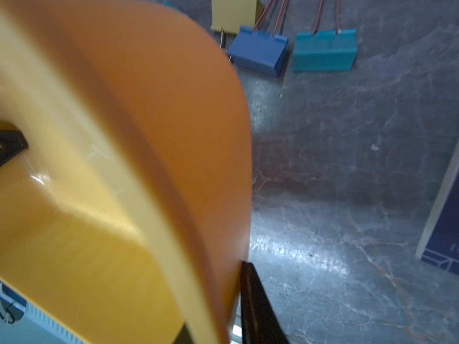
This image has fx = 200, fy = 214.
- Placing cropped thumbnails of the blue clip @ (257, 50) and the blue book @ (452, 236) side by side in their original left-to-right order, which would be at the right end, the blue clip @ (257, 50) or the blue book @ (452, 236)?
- The blue book
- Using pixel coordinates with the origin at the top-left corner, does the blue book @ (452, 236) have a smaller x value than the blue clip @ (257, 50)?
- No
